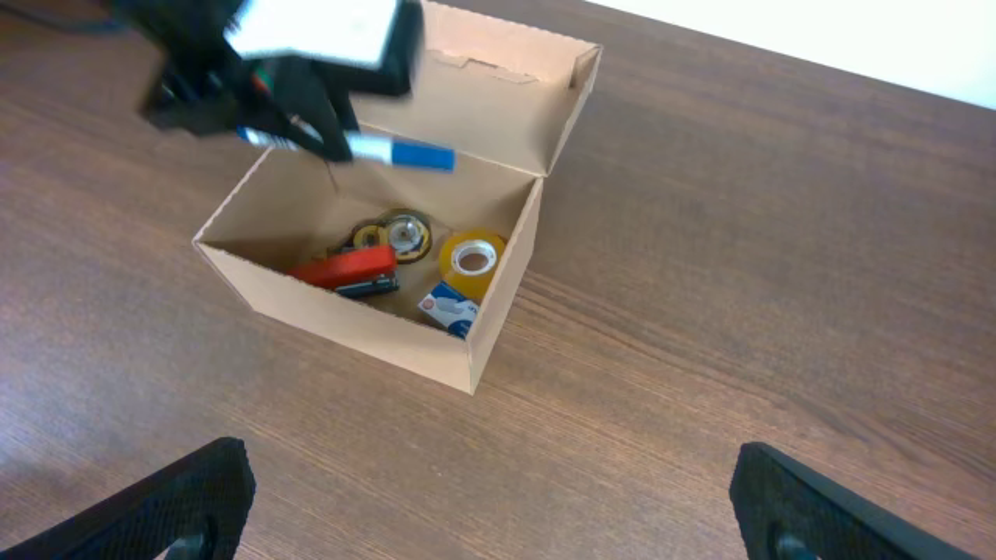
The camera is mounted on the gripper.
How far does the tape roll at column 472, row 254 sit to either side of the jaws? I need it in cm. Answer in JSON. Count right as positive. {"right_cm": -2.0}
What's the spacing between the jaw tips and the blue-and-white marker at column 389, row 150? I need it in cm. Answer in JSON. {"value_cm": 25.3}
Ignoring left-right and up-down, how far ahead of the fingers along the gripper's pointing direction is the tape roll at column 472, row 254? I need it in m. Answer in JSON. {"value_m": 0.318}
